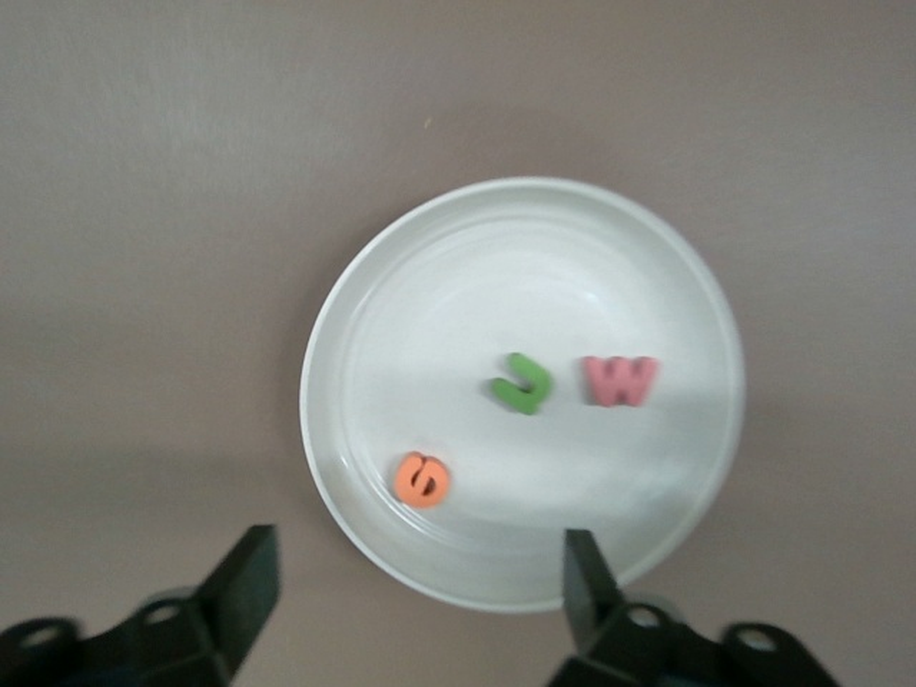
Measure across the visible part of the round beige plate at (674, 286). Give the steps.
Physical size ≈ 20.2 cm
Edges: (309, 468), (734, 320)
Size in the image = √((734 − 309)² + (468 − 320)²) = 450 px
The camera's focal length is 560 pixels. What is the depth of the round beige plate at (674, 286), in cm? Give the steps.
Distance = focal length × physical size / size in the image = 560 × 20.2 / 450 = 25.1 cm
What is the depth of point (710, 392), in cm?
26.2
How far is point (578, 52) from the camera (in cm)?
25.1
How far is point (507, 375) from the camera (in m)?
0.267
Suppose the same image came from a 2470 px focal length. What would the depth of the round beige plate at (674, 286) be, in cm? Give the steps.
Distance = focal length × physical size / size in the image = 2470 × 20.2 / 450 = 110.9 cm
